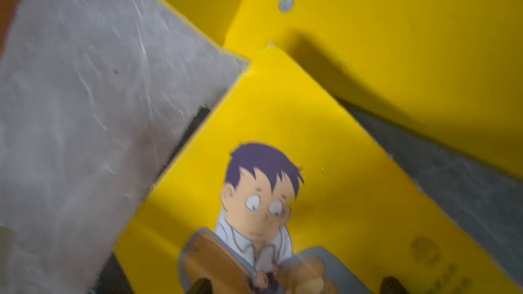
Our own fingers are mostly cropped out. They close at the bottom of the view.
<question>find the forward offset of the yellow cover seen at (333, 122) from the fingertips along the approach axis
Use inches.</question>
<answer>Looks like 1.6 in.</answer>
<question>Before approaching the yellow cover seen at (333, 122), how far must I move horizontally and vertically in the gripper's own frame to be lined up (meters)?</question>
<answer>Shift 0.018 m to the right and 0.046 m up.</answer>
